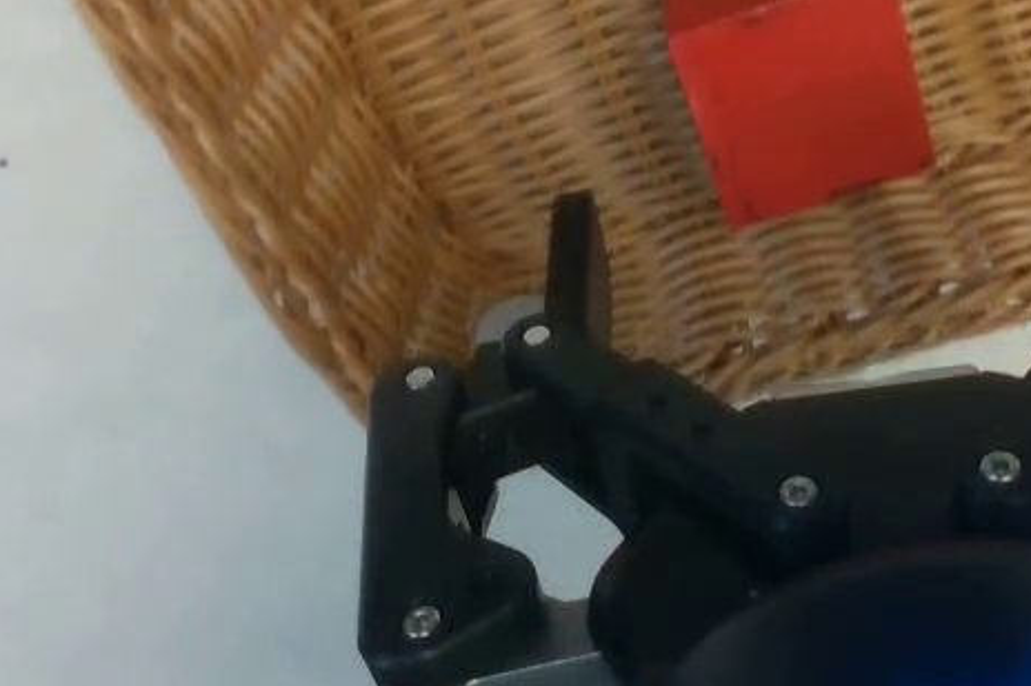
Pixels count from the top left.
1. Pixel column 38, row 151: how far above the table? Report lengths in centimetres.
Roughly 0.0 centimetres
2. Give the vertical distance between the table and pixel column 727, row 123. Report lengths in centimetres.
Roughly 5.4 centimetres
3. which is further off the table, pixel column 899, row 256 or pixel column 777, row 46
Pixel column 777, row 46
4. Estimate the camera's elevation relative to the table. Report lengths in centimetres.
Roughly 34.2 centimetres
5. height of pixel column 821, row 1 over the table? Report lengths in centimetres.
Roughly 5.5 centimetres
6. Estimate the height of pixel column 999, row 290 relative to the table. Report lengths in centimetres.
Roughly 4.6 centimetres
